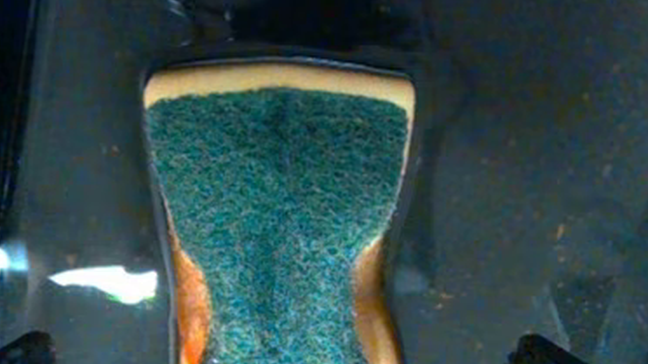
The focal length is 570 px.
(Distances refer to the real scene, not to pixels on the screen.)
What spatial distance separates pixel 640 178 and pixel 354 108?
0.272 ft

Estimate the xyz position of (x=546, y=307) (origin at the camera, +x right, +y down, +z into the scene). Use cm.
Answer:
(5.8, 3.3, 15.4)

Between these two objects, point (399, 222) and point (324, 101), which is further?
point (399, 222)

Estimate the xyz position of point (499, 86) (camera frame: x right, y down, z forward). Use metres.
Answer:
(0.042, -0.023, 0.138)

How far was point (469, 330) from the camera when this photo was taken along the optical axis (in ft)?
0.505

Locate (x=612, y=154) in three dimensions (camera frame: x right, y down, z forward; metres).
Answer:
(0.071, -0.007, 0.144)

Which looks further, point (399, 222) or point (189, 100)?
point (399, 222)

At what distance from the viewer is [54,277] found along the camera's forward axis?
5.63 inches

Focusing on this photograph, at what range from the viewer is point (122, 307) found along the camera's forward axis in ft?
0.480

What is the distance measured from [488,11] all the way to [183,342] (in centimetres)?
10.2

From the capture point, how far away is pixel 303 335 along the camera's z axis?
0.117 m

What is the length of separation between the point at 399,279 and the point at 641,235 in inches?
2.46

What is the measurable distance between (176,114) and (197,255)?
2.9cm

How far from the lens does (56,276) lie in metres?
0.143

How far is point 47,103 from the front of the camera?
0.132 m

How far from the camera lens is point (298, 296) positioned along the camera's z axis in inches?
4.54

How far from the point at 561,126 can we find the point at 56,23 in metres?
0.124

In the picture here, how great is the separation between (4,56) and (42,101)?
0.014 m

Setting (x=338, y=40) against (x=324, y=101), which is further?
(x=338, y=40)

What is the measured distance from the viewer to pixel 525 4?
0.438ft

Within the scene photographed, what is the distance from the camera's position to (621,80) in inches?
5.50
